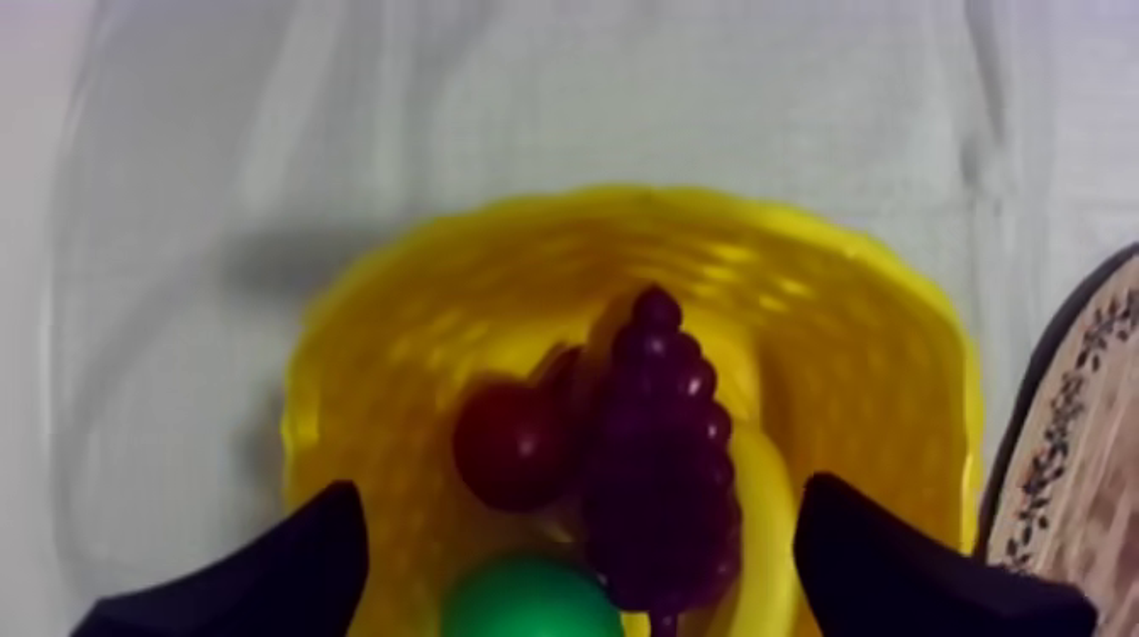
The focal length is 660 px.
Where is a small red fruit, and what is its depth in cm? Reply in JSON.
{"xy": [509, 444], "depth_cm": 21.6}
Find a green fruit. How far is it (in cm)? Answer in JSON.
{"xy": [529, 603], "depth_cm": 20.4}
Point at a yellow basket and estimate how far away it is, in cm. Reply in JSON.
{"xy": [848, 322], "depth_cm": 19.4}
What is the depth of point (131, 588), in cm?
29.3
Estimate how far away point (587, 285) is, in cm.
22.5
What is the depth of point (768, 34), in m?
0.270
